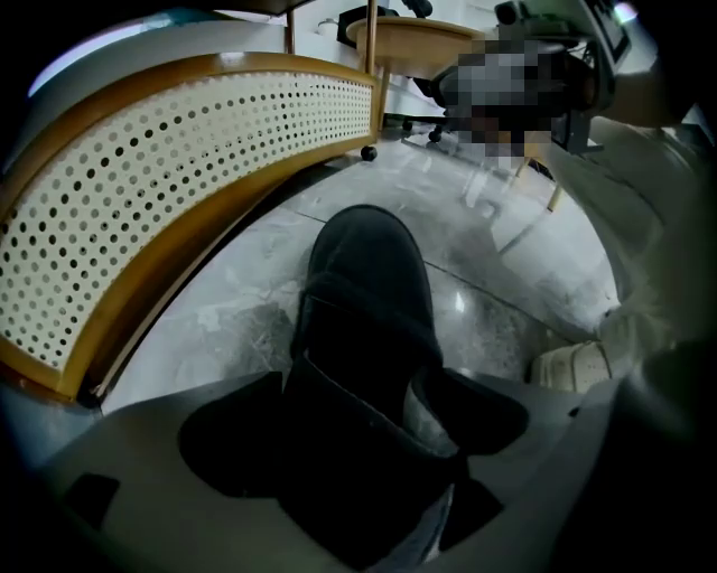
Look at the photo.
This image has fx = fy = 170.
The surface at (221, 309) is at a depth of 0.130 metres.
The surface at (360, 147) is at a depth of 0.282 metres.
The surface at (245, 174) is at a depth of 0.138 metres.
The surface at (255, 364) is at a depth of 0.109 metres.
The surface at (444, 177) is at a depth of 0.348 metres.
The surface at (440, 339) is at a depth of 0.130 metres.
